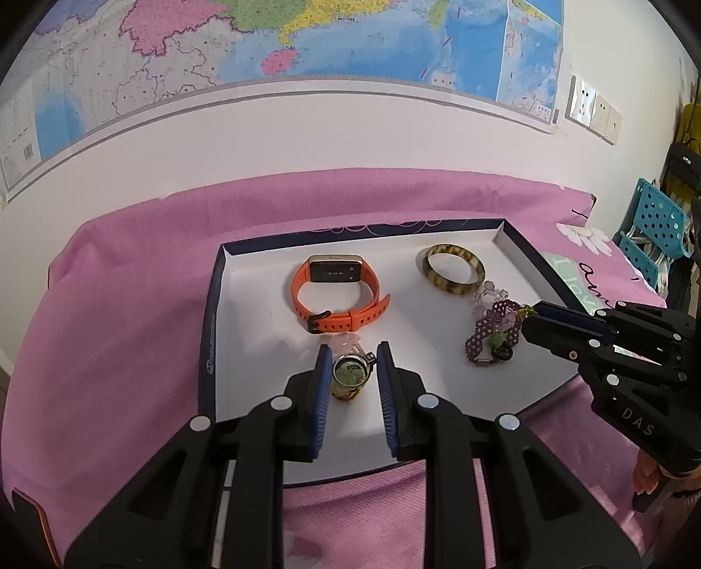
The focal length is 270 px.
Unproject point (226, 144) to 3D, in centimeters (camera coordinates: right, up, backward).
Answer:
(-13.8, 15.2, -24.5)

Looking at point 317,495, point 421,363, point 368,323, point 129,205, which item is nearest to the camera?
point 317,495

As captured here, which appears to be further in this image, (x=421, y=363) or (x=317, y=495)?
(x=421, y=363)

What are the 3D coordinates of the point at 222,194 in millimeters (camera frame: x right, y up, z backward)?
(-145, 99, -265)

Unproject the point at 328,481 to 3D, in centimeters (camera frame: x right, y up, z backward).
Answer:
(-1.1, -9.1, -9.8)

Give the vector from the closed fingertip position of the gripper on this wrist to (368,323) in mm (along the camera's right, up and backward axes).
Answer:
(12, 5, -65)

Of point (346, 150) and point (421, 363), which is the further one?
point (346, 150)

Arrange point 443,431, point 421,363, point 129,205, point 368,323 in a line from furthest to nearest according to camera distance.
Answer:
point 129,205, point 368,323, point 421,363, point 443,431

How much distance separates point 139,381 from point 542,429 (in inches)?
11.45

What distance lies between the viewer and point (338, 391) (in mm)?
150

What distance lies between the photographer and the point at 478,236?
27.4cm

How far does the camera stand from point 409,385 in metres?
0.089

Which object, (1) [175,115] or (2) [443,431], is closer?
(2) [443,431]

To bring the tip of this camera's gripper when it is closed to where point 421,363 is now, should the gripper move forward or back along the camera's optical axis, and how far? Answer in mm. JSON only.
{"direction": "forward", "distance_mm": 44}

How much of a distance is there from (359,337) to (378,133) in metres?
0.236

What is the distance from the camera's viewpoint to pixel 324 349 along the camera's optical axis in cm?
11.7

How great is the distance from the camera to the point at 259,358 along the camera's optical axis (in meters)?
0.169

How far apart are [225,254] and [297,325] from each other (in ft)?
0.298

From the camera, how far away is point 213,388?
13.2cm

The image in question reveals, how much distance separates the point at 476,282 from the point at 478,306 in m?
0.037

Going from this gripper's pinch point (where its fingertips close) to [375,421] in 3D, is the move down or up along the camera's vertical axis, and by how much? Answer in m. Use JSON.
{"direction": "down", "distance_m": 0.048}

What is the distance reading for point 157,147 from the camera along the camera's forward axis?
216 millimetres

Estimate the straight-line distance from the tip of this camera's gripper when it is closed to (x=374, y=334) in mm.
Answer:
61

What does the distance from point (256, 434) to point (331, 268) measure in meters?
0.159

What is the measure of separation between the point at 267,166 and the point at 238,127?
0.059 metres

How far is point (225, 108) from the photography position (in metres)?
0.217

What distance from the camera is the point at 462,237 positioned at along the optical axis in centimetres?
26.9
